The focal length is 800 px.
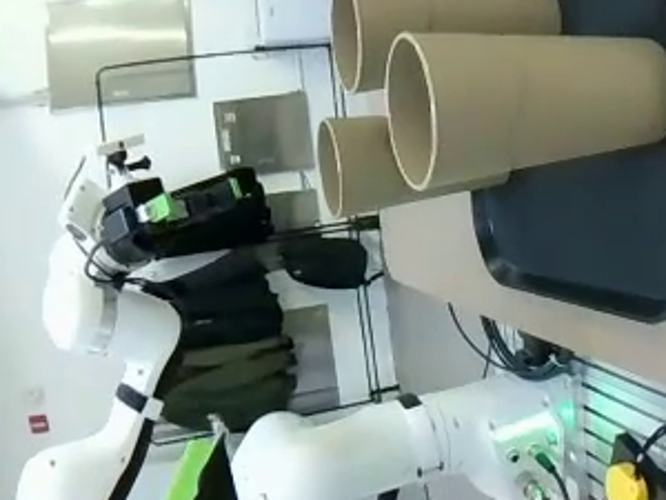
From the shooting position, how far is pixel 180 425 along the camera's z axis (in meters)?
3.924

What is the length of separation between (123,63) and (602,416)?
3.705 meters

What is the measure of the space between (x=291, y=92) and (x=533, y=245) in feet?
12.318

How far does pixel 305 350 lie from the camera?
4.336m

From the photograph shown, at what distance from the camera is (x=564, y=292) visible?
607mm

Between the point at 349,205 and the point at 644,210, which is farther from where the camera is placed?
the point at 349,205

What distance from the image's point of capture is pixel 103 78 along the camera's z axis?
4.084 m

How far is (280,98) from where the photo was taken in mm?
4296

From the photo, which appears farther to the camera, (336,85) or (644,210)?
(336,85)

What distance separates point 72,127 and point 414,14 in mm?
3847

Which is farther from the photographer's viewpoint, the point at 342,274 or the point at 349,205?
the point at 342,274

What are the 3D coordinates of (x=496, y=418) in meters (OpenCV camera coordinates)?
(0.197, 0.208, 0.963)

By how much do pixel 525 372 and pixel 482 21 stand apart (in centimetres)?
55.7

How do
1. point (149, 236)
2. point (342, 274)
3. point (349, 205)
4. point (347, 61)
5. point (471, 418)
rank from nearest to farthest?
point (347, 61) < point (349, 205) < point (149, 236) < point (471, 418) < point (342, 274)

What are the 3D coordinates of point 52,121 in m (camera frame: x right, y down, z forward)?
(-1.484, -0.662, 4.043)

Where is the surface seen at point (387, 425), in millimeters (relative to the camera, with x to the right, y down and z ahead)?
(63, 211, 955)

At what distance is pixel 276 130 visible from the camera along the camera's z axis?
4.306 m

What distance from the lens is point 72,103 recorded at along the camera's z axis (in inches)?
159.73

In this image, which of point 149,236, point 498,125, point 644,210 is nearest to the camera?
point 498,125

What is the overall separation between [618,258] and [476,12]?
0.654ft

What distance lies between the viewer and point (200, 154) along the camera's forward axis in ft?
13.912

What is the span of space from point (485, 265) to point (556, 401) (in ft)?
0.990

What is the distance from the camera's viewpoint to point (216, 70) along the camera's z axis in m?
4.201
